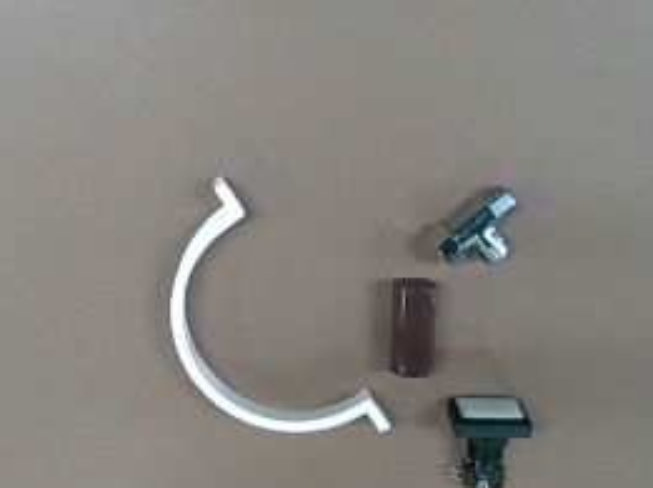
### From the camera, how far is pixel (529,464)? Answer in a sentence.
From the viewpoint of this photo, pixel (529,464) is 27.0 inches away.

### I'd like the distance from the camera to pixel (93,389). Answer in a sentence.
The estimated depth of pixel (93,389) from the camera is 25.8 inches.

### Tell me how far into the scene pixel (524,11) sits, measured from the camera. Answer in a sentence.
From the viewpoint of this photo, pixel (524,11) is 24.7 inches away.

### Give an estimate of the distance between pixel (524,11) and pixel (404,331). Answer in a sentence.
The 3D distance between pixel (524,11) and pixel (404,331) comes to 8.6 inches.

### Estimate how far from the lens pixel (536,321) is. Answer in a sentence.
The distance between the lens and pixel (536,321) is 26.2 inches.

